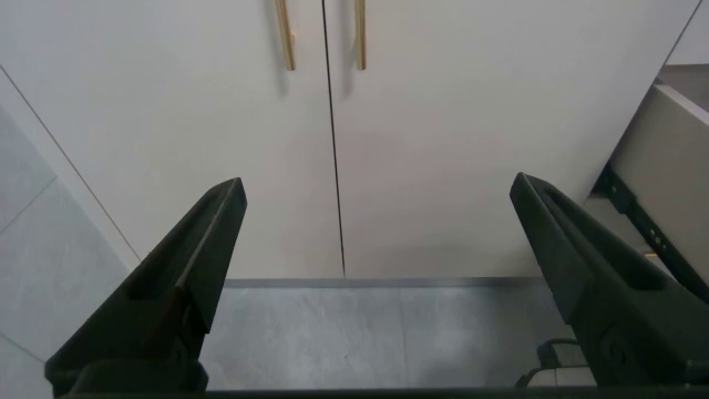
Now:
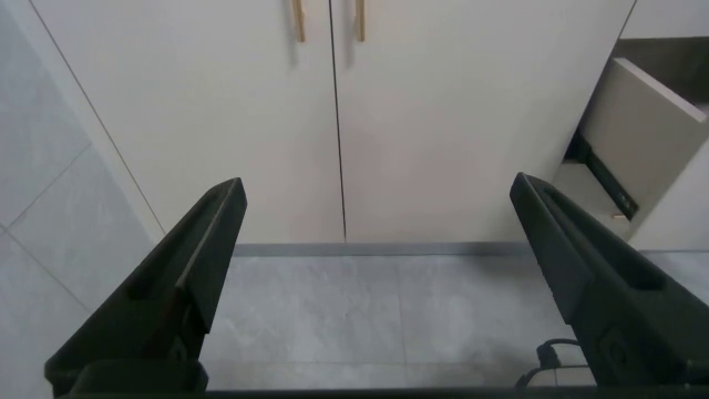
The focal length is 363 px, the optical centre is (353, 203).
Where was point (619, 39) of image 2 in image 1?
[666, 64]
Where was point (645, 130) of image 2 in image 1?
[697, 173]
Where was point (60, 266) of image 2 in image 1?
[11, 328]
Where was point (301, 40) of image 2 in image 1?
[292, 68]
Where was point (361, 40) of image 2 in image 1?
[362, 68]
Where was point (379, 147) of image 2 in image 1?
[382, 182]
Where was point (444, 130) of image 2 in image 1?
[457, 163]
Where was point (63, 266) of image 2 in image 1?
[15, 327]
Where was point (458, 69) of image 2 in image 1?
[474, 98]
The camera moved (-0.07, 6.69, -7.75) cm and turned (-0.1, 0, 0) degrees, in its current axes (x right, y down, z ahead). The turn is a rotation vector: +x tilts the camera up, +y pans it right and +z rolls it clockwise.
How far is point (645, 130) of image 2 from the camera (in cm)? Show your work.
In image 1: (697, 173)
Lens distortion: small
Without the rotation = (697, 173) rotated by (0.1, 0, 0) degrees = (697, 172)
Shift in x = 697 - 645 = 52 px
Pixels from centre = 697 - 353 = 344 px
Depth = (focal length * move right - pixels from centre * move ahead) / shift = (363 * (-0.07) - 344 * (-7.75)) / 52 = (-25.41 - (-2666)) / 52 = 2640.59 / 52 = 50.8 cm
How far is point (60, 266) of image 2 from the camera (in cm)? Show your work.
In image 1: (11, 328)
Lens distortion: small
Without the rotation = (11, 328) rotated by (0.1, 0, 0) degrees = (11, 327)
Shift in y = 327 - 266 = 61 px
Pixels from centre = 327 - 203 = 124 px
Depth = (focal length * move down - pixels from centre * move ahead) / shift = (363 * 6.69 - 124 * (-7.75)) / 61 = (2428.47 - (-961)) / 61 = 3389.47 / 61 = 55.6 cm
